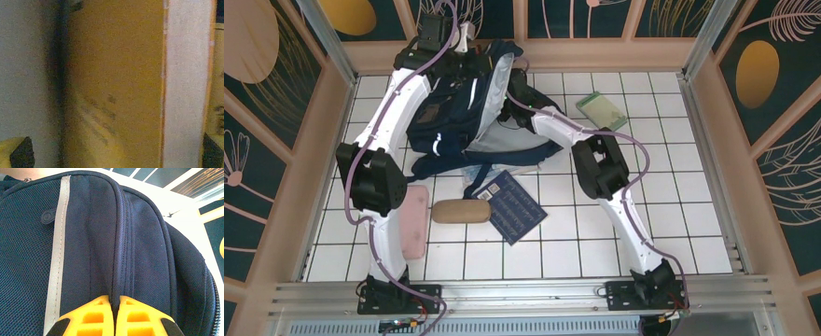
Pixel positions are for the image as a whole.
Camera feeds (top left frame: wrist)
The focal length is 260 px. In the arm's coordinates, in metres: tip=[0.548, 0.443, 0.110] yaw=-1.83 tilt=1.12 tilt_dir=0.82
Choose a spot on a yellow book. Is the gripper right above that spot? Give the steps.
Yellow book: at (116, 58)
Where the gripper would land: (127, 146)
Error right in the picture ≈ -0.007 m
Error up in the picture ≈ 0.032 m
Picture right, in the arm's axes = (cos(yaw), sin(yaw)) = (cos(-1.83), sin(-1.83)) = (-0.256, -0.967)
Picture up, in the arm's axes = (-sin(yaw), cos(yaw)) = (0.967, -0.256)
Move = error right * picture right + error up * picture up = -0.007 * (-0.256, -0.967) + 0.032 * (0.967, -0.256) = (0.033, -0.001) m
New position = tip + move = (0.548, 0.443) + (0.033, -0.001) = (0.581, 0.442) m
Length of the move = sqrt(0.033^2 + (-0.001)^2) = 0.033 m
Lined up (within 0.02 m)? 0.033 >= 0.02, so no
